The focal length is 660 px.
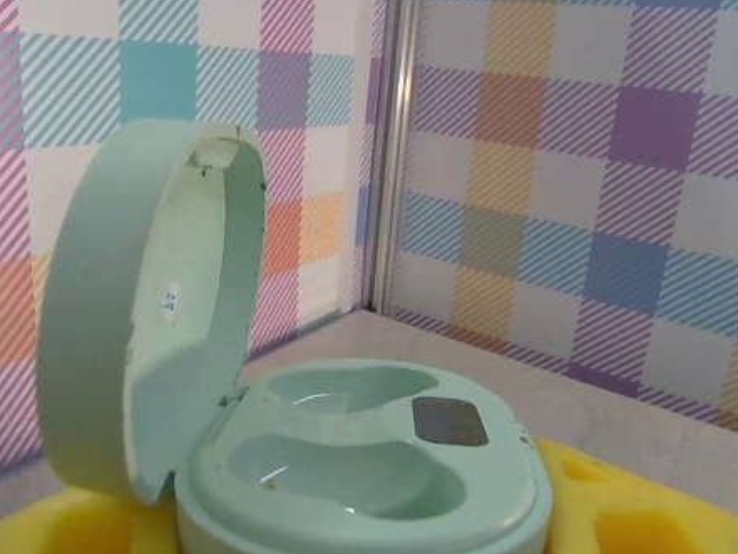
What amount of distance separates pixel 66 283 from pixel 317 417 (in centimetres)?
3.5

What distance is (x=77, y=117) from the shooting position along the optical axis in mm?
535

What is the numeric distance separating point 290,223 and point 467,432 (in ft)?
2.432

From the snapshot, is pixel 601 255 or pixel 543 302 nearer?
pixel 601 255

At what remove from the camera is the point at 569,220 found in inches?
32.53

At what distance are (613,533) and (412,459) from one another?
0.074 feet

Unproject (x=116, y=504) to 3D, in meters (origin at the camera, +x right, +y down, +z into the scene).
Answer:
(-0.027, 0.024, 0.071)

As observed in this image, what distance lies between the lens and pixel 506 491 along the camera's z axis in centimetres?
6.7

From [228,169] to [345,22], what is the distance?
0.772 m

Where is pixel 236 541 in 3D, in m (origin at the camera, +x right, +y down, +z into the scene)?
(-0.012, 0.023, 0.059)

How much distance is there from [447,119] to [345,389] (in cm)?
82.9

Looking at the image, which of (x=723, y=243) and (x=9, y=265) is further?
(x=723, y=243)

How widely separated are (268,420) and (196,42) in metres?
0.610

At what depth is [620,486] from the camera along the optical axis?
0.076 m

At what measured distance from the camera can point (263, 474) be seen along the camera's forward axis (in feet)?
0.235

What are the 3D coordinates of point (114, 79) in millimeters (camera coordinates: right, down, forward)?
(-220, -171, 554)

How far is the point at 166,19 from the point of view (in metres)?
0.583

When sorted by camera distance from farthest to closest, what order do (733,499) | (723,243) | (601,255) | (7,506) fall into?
(601,255) > (723,243) > (733,499) > (7,506)

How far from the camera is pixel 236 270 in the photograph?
0.103 metres

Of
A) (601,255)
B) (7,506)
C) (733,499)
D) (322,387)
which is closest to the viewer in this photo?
(322,387)

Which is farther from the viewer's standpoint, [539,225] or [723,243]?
[539,225]

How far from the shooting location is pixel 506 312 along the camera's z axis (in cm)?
90.3

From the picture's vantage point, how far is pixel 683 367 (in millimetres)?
790
